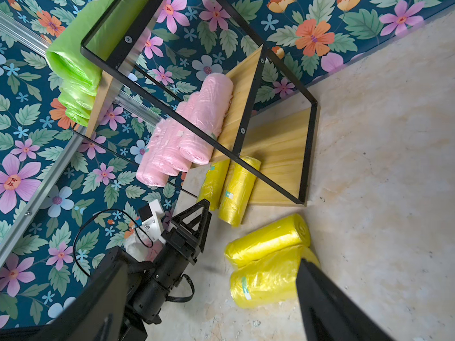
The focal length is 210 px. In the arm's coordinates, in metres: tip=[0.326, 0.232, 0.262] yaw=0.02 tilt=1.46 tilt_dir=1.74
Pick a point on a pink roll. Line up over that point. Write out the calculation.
Pink roll: at (211, 103)
Where the gripper would land: below the picture
Offset right in the picture ≈ -0.031 m
Offset up in the picture ≈ 0.253 m
Picture right, in the arm's axes = (cos(yaw), sin(yaw)) = (cos(0.02), sin(0.02)) = (1.000, 0.020)
Picture up, in the arm's axes = (-sin(yaw), cos(yaw)) = (-0.020, 1.000)
Move = offset right × picture right + offset up × picture up = -0.031 × (1.000, 0.020) + 0.253 × (-0.020, 1.000) = (-0.036, 0.252) m
New position = tip + move = (0.326, 0.232) + (-0.036, 0.252) = (0.290, 0.484) m
Length of the move = √((-0.036)² + 0.252²) = 0.255 m
Lined up to begin with (within 0.02 m)? 0.255 ≥ 0.02, so no
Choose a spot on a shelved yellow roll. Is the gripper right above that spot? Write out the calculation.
Shelved yellow roll: at (211, 190)
Where the gripper would land: below the picture
Offset right in the picture ≈ -0.220 m
Offset up in the picture ≈ 0.320 m
Picture right, in the arm's axes = (cos(yaw), sin(yaw)) = (cos(0.02), sin(0.02)) = (1.000, 0.020)
Picture up, in the arm's axes = (-sin(yaw), cos(yaw)) = (-0.020, 1.000)
Move = offset right × picture right + offset up × picture up = -0.220 × (1.000, 0.020) + 0.320 × (-0.020, 1.000) = (-0.226, 0.316) m
New position = tip + move = (0.326, 0.232) + (-0.226, 0.316) = (0.100, 0.548) m
Length of the move = √((-0.226)² + 0.316²) = 0.388 m
Lined up (within 0.02 m)? 0.388 ≥ 0.02, so no
